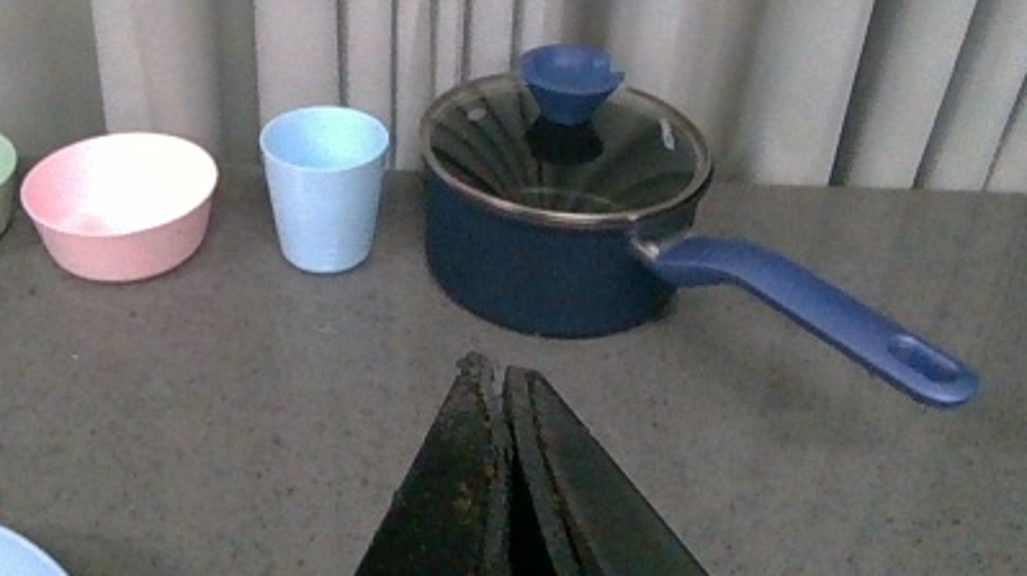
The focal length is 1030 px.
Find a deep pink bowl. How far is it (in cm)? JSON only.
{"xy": [117, 207], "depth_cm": 66.7}
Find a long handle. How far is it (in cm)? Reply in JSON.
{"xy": [912, 363], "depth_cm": 42.4}
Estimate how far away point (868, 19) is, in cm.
68.6
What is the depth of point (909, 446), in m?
0.508
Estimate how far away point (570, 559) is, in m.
0.072
